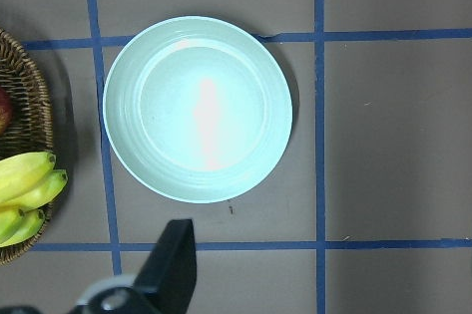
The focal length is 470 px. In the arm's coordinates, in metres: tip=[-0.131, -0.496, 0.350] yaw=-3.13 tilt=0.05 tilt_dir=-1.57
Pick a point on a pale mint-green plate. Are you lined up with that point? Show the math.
Pale mint-green plate: pixel (198, 106)
Going straight down, the gripper lands at: (318, 99)
Offset right in the image: about -0.129 m
Offset up in the image: about -0.005 m
Image right, in the arm's axes = (cos(yaw), sin(yaw)) = (cos(-3.13), sin(-3.13)) = (-1.000, -0.012)
Image up, in the arm's axes = (-sin(yaw), cos(yaw)) = (0.012, -1.000)
Move = offset right * image right + offset up * image up = -0.129 * (-1.000, -0.012) + (-0.005) * (0.012, -1.000) = (0.129, 0.007) m
Goal = tip + move = (-0.131, -0.496) + (0.129, 0.007) = (-0.002, -0.489) m
Distance to move = sqrt(0.129^2 + 0.007^2) = 0.129 m
Lined up (within 0.02 m)? 0.129 >= 0.02, so no
